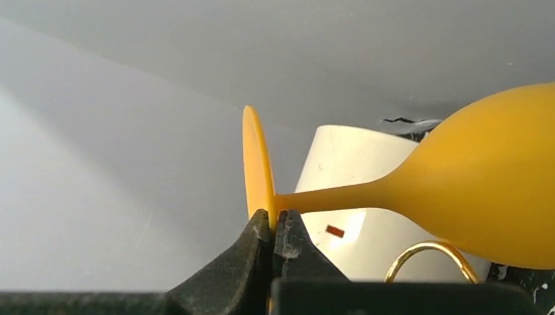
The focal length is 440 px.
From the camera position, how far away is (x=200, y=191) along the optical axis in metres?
0.986

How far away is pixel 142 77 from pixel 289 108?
1.045ft

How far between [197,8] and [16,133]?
0.500 m

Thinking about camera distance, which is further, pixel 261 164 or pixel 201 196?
pixel 201 196

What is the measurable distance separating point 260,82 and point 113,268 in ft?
1.610

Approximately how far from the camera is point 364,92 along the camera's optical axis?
0.686 m

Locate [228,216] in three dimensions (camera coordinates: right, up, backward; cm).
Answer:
(-11.1, -13.6, -100.9)

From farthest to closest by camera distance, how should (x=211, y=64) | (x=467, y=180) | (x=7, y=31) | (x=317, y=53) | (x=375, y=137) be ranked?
(x=7, y=31) → (x=211, y=64) → (x=317, y=53) → (x=375, y=137) → (x=467, y=180)

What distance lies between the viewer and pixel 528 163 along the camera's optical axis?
15.1cm

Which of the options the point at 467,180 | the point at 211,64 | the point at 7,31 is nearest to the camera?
the point at 467,180

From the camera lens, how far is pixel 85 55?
90.5cm

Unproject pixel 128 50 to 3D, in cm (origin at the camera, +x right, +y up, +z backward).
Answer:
(-28.5, 20.4, -85.6)

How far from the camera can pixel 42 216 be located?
34.13 inches

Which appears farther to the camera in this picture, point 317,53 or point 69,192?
point 69,192

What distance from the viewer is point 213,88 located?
3.076 ft

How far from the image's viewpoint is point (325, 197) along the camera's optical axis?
0.546 feet

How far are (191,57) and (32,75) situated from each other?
33.3 cm

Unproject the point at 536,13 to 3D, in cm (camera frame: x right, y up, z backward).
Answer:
(21.8, 12.1, -35.8)

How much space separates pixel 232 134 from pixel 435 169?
87.1 cm

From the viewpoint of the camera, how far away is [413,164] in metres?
0.172

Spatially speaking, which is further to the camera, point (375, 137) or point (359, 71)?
point (359, 71)

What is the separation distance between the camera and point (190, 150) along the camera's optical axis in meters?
0.978

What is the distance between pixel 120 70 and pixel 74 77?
3.53 inches
